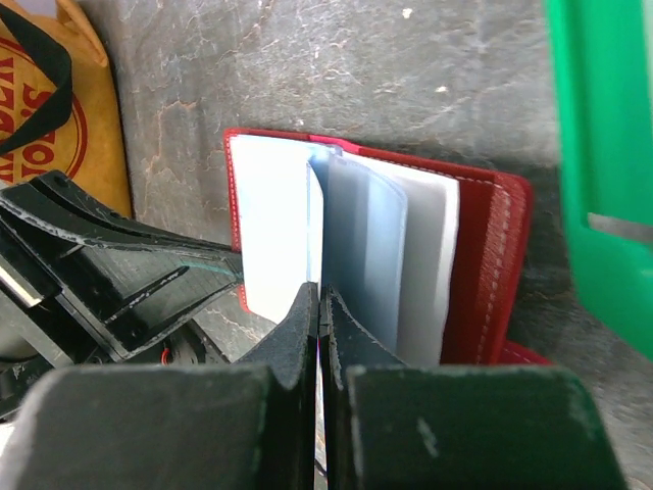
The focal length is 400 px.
Question: Say which is nearer to the lens: pixel (224, 106) or pixel (603, 172). Tell me briefly.
Answer: It looks like pixel (603, 172) is nearer.

Question: Estimate how far from the lens pixel (543, 93) is. Tell me briefly.
Answer: Looks like 9.4 cm.

Question: Tell me how far into the scene pixel (49, 308) sits, measured from the camera. Tell me briefly.
Answer: It's roughly 19.6 cm from the lens.

Question: If I'm looking through this camera, how far away is pixel (246, 222)? Tell me briefly.
Answer: Around 19.6 cm.

Question: camera to pixel (475, 297) longer than camera to pixel (59, 286)? Yes or no?
Answer: no

